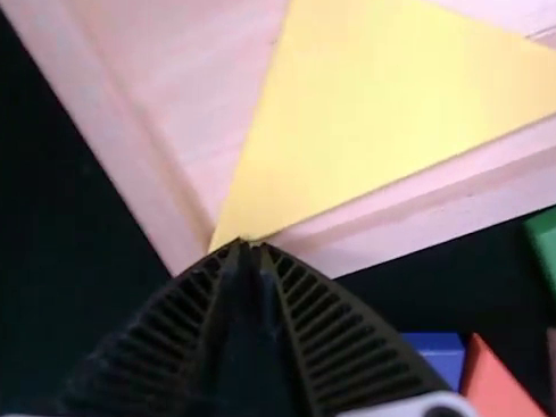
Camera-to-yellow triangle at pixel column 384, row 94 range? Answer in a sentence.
Along the camera's viewing axis, the yellow triangle at pixel column 384, row 94 is 4.6 in out.

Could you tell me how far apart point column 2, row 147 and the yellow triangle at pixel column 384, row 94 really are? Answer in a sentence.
The Euclidean distance from point column 2, row 147 to the yellow triangle at pixel column 384, row 94 measures 3.5 in.

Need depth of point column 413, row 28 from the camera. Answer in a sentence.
The distance between the lens and point column 413, row 28 is 4.4 in.

